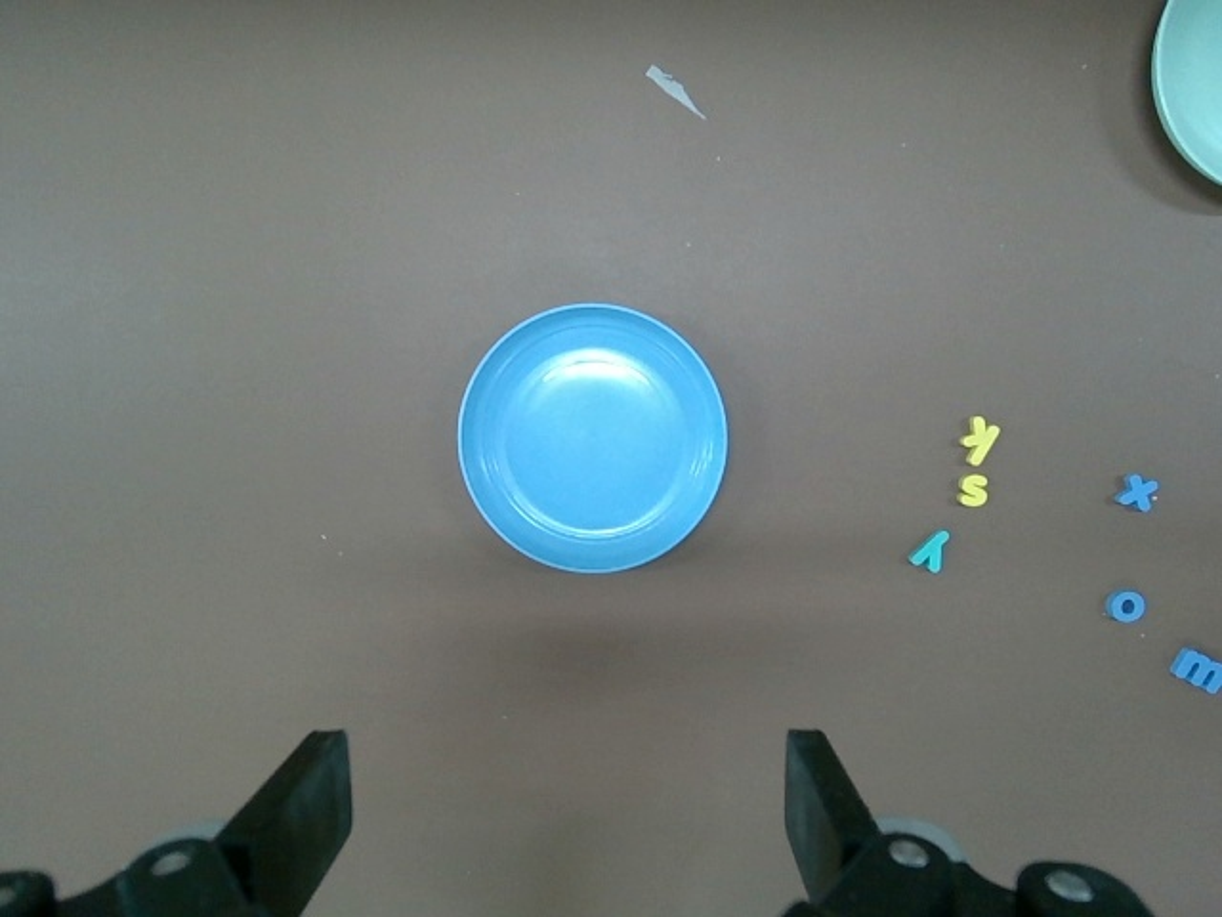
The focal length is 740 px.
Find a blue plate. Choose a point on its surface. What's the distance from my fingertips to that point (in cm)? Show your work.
Where the fingertips would meet: pixel (570, 746), depth ≈ 16.4 cm
Blue plate: pixel (592, 421), depth ≈ 55.6 cm
Ahead = object depth − fingertip depth = 55.6 − 16.4 = 39.2 cm
Right of the fingertips ≈ -0.8 cm
Down from the fingertips ≈ -9.6 cm
Straight-line distance = √(ahead² + right² + down²) = √(39.2² + (-0.8)² + (-9.6)²) = 40.4 cm
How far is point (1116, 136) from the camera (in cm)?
53.2
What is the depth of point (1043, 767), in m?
0.585
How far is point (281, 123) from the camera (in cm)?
54.4
